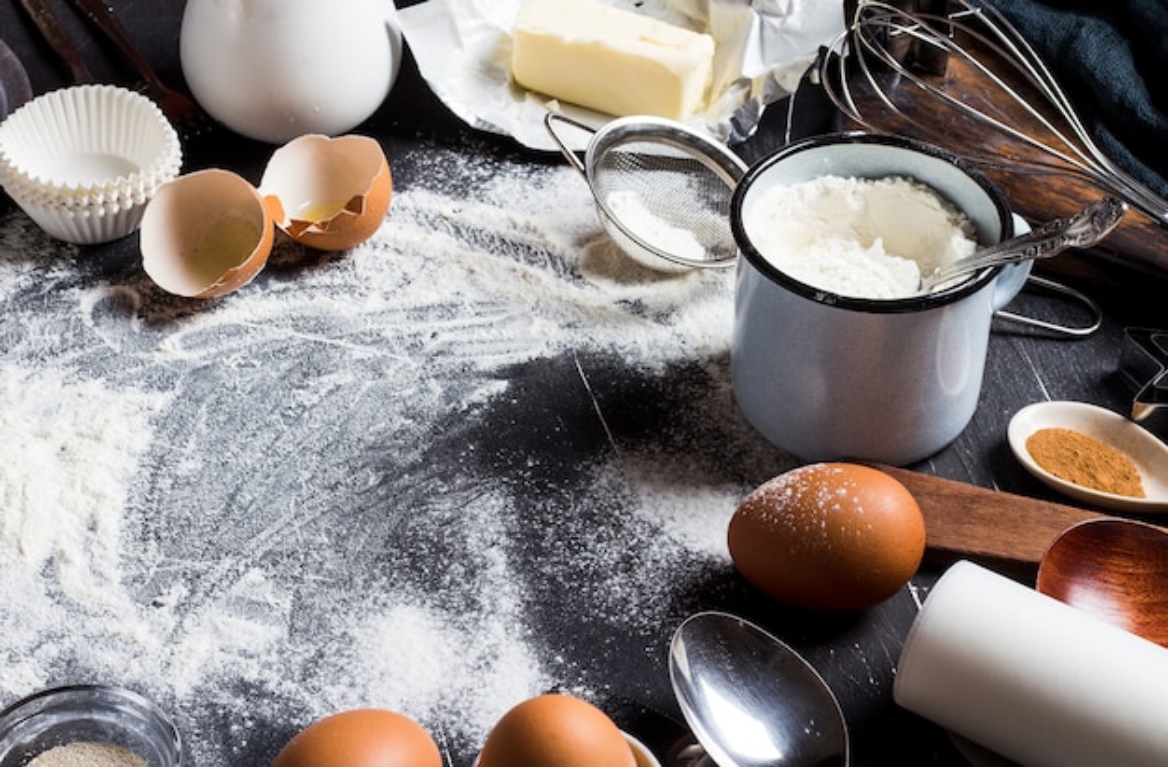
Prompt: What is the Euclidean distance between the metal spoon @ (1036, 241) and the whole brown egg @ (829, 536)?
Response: The metal spoon @ (1036, 241) and the whole brown egg @ (829, 536) are 11.3 centimeters apart.

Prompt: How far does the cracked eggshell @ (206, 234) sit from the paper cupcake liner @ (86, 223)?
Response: The distance separating the paper cupcake liner @ (86, 223) and the cracked eggshell @ (206, 234) is roughly 4.4 centimeters.

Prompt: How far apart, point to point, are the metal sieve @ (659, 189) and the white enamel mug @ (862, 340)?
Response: Straight-line distance, the metal sieve @ (659, 189) to the white enamel mug @ (862, 340): 16.2 centimeters.

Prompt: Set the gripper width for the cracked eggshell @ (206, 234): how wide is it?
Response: The real-world width of the cracked eggshell @ (206, 234) is close to 4.7 centimeters.

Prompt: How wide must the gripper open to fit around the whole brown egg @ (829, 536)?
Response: The width of the whole brown egg @ (829, 536) is 4.5 centimeters.

